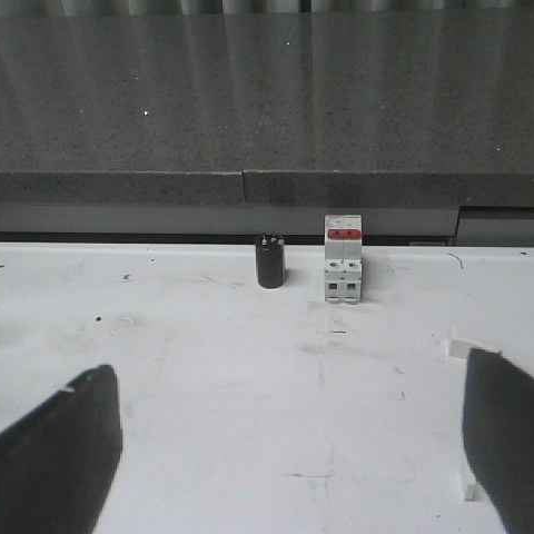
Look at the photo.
[INFO] the breaker located at x=342, y=233 depth estimate (cm): 52.1
[INFO] the breaker located at x=342, y=233 grasp width (cm): 3.4
